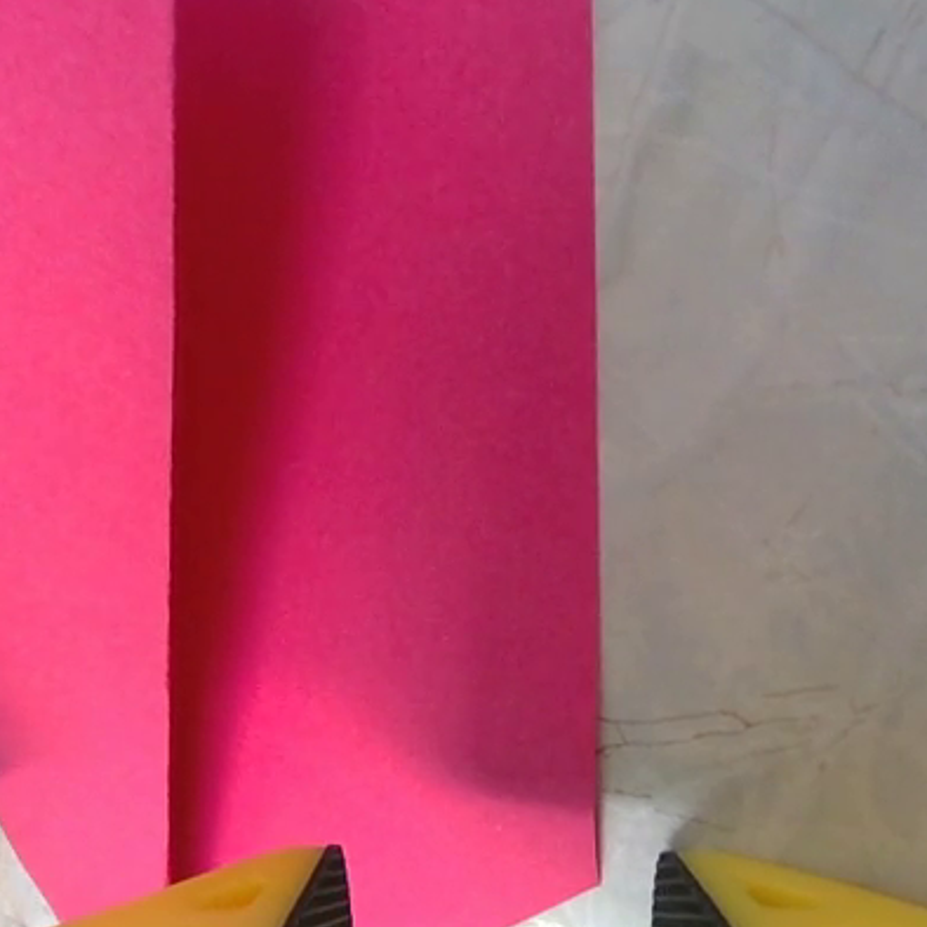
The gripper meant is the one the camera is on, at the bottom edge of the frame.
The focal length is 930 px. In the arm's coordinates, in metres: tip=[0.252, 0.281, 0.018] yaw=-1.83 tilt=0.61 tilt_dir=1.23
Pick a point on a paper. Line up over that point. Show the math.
Paper: at (222, 408)
Spot straight below the gripper: (550, 841)
Gap right in the image ≈ -0.041 m
Gap up in the image ≈ 0.042 m
Image right, in the arm's axes = (cos(yaw), sin(yaw)) = (cos(-1.83), sin(-1.83)) = (-0.256, -0.967)
Image up, in the arm's axes = (-sin(yaw), cos(yaw)) = (0.967, -0.256)
Move = gap right · image right + gap up · image up = -0.041 · (-0.256, -0.967) + 0.042 · (0.967, -0.256) = (0.051, 0.029) m
Target = tip + move = (0.252, 0.281) + (0.051, 0.029) = (0.303, 0.310) m
Length of the move = √(0.051² + 0.029²) = 0.059 m
Lined up to begin with (within 0.02 m)? 0.059 ≥ 0.02, so no
